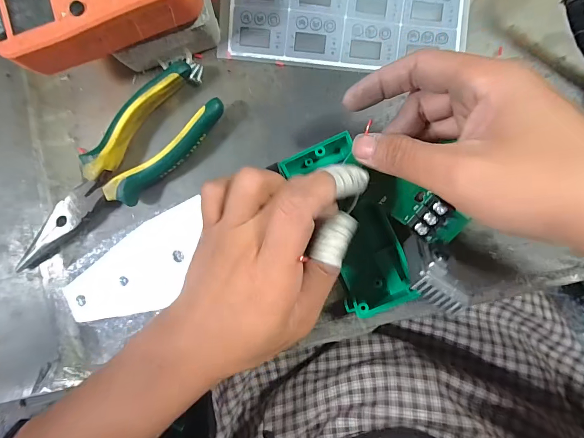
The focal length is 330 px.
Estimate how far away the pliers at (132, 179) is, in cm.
24.5
